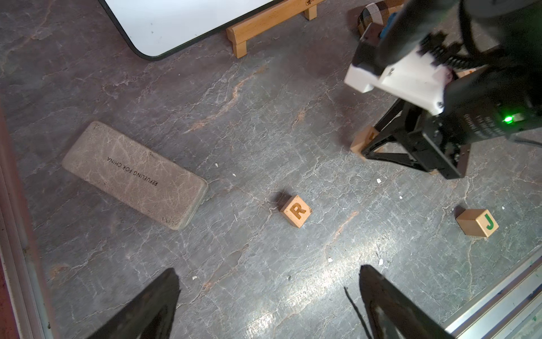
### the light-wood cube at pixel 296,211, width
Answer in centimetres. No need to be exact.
around 3 cm

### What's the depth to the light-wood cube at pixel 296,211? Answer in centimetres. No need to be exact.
around 26 cm

